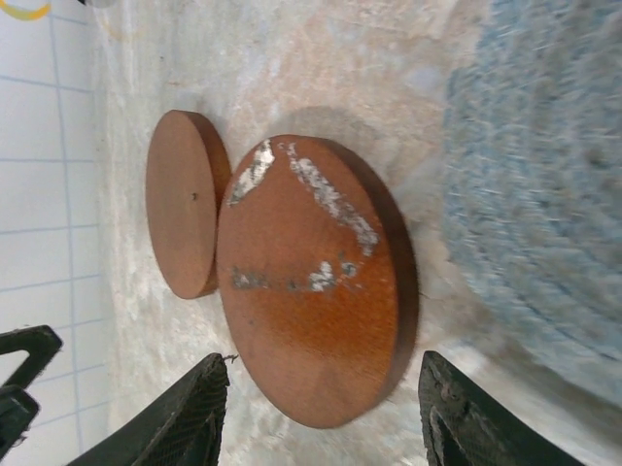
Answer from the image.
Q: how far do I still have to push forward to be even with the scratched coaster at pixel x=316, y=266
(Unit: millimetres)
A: 41 mm
